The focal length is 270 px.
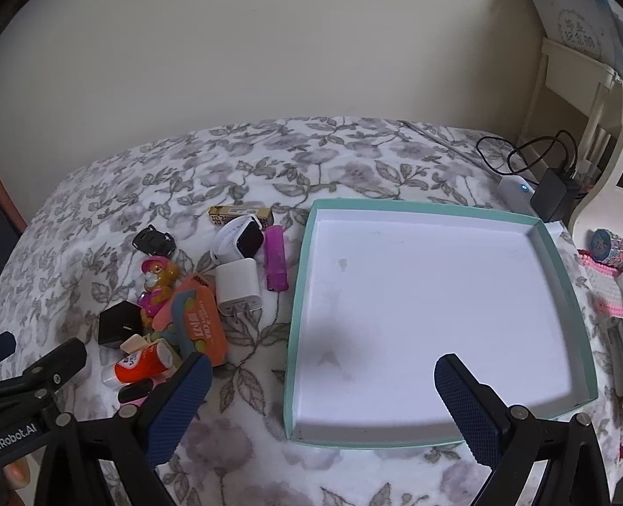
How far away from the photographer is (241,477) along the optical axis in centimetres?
14.9

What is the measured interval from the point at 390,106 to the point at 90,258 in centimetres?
62.2

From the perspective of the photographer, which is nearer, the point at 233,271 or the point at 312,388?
the point at 312,388

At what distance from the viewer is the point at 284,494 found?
0.140 meters

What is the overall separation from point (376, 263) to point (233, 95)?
481mm

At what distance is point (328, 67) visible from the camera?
0.442 meters

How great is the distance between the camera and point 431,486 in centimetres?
13.0

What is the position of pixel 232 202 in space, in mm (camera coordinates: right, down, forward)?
(-106, -69, 347)

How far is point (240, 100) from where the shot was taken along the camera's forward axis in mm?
498

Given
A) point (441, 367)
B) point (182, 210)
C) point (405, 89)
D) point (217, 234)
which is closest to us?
point (441, 367)

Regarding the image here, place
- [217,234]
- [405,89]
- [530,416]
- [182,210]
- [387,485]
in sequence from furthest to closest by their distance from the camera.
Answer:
[405,89]
[182,210]
[217,234]
[387,485]
[530,416]

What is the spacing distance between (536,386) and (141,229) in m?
0.522

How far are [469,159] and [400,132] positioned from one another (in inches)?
5.38

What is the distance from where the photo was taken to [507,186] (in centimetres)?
30.7

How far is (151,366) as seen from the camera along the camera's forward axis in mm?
166

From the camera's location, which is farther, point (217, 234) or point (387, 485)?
point (217, 234)

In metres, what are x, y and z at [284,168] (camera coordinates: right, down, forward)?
(-0.040, -0.125, 0.381)

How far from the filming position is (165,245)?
0.918 ft

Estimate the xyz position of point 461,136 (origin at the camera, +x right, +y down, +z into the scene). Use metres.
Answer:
(0.294, -0.240, 0.439)

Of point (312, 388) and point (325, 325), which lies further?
point (325, 325)

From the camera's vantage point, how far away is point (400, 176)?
1.161ft

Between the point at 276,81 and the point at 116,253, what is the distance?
0.435 m

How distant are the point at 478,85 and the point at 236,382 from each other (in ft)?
2.193
